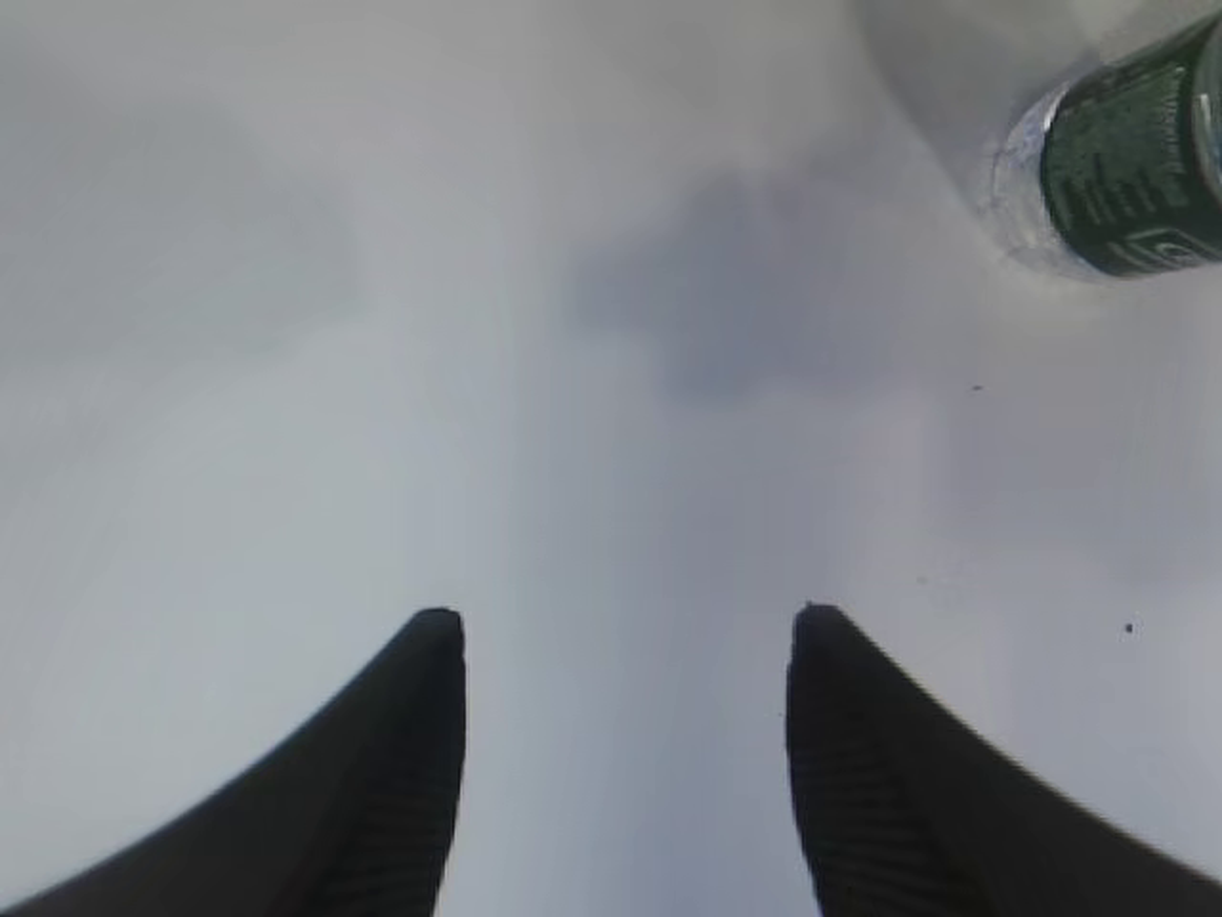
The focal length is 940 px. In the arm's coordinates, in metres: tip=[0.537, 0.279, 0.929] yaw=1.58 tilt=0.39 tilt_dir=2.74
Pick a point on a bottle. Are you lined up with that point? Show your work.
Bottle: pixel (1104, 190)
Spot straight below the gripper: (535, 529)
Offset right in the picture ≈ 0.138 m
Offset up in the picture ≈ 0.091 m
Picture right, in the arm's axes = (cos(yaw), sin(yaw)) = (cos(1.58), sin(1.58)) = (-0.009, 1.000)
Picture up, in the arm's axes = (-sin(yaw), cos(yaw)) = (-1.000, -0.009)
Move = offset right × picture right + offset up × picture up = 0.138 × (-0.009, 1.000) + 0.091 × (-1.000, -0.009) = (-0.092, 0.137) m
New position = tip + move = (0.537, 0.279) + (-0.092, 0.137) = (0.445, 0.416) m
Length of the move = √((-0.092)² + 0.137²) = 0.165 m
Lined up (within 0.02 m)? 0.165 ≥ 0.02, so no
